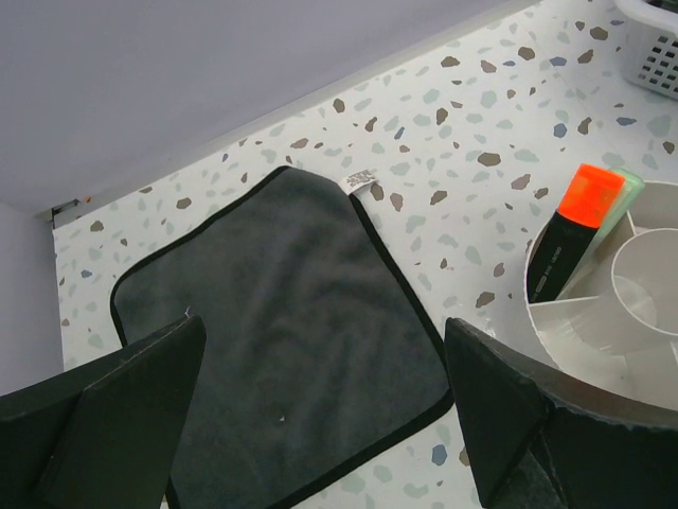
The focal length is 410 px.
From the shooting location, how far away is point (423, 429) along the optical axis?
33.8 cm

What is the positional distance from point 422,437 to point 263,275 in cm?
20.8

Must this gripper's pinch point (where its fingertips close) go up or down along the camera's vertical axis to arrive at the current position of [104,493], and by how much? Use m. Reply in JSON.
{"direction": "down", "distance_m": 0.025}

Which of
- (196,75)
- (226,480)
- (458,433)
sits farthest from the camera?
(196,75)

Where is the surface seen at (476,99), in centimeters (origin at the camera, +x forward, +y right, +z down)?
(42.3, 13.4, -16.3)

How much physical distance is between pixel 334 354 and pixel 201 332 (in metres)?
0.236

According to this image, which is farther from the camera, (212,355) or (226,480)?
(212,355)

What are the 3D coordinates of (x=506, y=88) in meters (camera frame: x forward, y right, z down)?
(0.419, 0.165, -0.173)

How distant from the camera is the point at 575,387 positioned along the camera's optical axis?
0.086m

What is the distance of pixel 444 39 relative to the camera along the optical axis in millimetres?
457

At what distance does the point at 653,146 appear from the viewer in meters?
0.366

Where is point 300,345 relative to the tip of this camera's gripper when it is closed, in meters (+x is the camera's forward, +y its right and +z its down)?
(0.233, -0.034, 0.056)

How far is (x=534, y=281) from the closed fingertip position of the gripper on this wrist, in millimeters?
196

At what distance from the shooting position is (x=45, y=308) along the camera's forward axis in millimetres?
469

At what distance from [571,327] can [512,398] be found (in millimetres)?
269

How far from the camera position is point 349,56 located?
46.5cm

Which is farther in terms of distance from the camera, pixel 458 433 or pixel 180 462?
pixel 180 462

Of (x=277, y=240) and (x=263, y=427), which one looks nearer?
(x=263, y=427)

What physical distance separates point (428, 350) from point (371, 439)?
0.088m

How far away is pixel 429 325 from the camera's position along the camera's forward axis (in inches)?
14.17

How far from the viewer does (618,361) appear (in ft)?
0.998

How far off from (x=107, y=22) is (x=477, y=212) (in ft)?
1.189

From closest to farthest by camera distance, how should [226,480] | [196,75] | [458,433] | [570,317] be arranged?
[570,317]
[458,433]
[226,480]
[196,75]

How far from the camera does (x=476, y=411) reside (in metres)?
0.115

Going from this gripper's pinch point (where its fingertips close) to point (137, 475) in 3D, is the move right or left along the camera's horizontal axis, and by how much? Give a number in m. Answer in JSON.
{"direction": "left", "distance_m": 0.043}

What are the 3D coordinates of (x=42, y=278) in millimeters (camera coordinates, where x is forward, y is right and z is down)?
(488, -362, 24)

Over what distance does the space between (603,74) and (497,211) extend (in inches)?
6.96
